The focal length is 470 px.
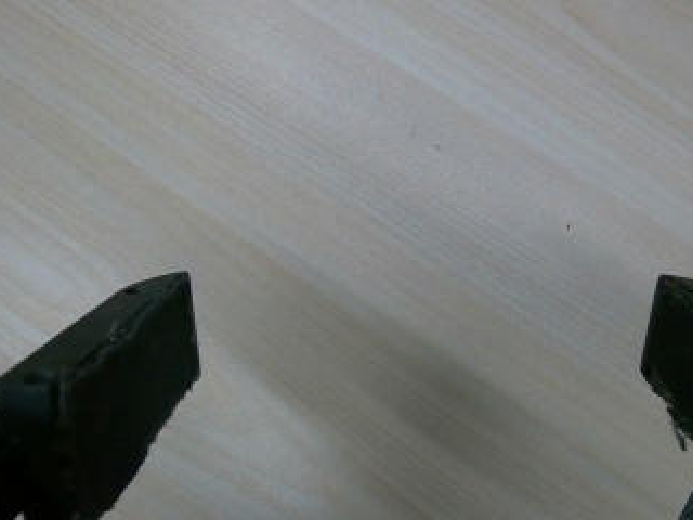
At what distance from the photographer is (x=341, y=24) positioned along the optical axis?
0.17m

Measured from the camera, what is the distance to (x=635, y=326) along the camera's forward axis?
144 mm

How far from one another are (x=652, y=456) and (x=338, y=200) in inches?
4.96

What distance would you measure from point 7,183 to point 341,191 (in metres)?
0.11

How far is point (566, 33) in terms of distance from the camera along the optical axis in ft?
0.54

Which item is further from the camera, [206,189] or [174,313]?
[206,189]

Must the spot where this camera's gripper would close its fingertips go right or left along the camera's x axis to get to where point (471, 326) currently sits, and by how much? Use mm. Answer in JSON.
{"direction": "right", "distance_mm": 23}

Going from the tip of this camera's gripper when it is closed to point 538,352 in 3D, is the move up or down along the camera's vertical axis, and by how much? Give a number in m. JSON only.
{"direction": "down", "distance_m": 0.023}

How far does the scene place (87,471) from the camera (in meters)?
0.06

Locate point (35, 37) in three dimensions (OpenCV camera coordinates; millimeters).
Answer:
(-113, -81, 178)

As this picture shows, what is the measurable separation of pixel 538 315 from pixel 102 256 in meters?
0.14

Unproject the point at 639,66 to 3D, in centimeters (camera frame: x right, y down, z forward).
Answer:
(10.4, -6.9, 16.0)

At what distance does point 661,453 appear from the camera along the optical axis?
0.446ft

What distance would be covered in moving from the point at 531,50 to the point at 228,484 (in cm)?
17.6

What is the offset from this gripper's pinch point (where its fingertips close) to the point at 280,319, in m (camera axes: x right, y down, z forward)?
(-0.037, 0.013, 0.041)

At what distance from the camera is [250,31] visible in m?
0.17

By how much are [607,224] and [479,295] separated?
50mm

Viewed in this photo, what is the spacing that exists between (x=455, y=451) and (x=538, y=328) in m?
0.05

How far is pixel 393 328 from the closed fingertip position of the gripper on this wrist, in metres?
0.04

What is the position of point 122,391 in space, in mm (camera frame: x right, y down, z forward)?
(-32, 19, 70)

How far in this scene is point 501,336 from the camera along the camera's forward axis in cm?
14.6

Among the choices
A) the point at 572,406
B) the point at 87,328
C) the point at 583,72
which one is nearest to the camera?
the point at 87,328

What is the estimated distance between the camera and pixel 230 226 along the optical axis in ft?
0.52

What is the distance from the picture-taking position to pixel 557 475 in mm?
137

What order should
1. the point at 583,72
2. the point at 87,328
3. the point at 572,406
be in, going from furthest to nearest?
the point at 583,72 → the point at 572,406 → the point at 87,328

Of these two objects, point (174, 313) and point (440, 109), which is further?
point (440, 109)

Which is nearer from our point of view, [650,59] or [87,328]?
[87,328]
